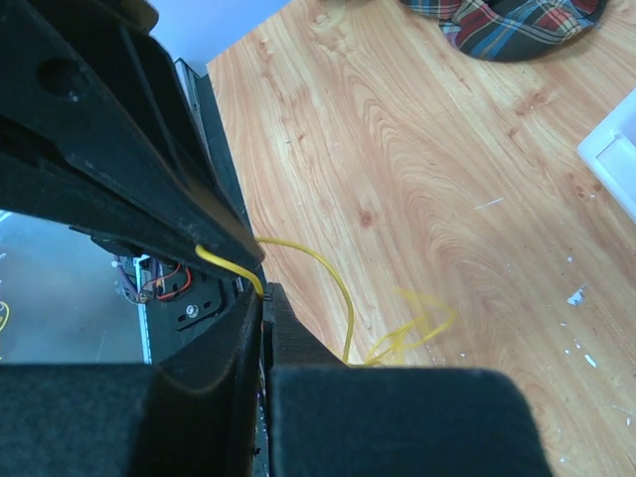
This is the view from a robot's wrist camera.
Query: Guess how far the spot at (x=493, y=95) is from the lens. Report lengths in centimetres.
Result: 39.0 centimetres
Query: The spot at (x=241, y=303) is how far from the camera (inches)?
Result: 4.6 inches
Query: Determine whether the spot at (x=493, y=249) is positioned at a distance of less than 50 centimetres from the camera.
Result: yes
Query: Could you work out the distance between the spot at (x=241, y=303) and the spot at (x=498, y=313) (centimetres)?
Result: 26.3 centimetres
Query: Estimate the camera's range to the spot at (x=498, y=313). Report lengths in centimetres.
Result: 32.8 centimetres
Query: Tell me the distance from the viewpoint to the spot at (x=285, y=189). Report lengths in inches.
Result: 17.9 inches
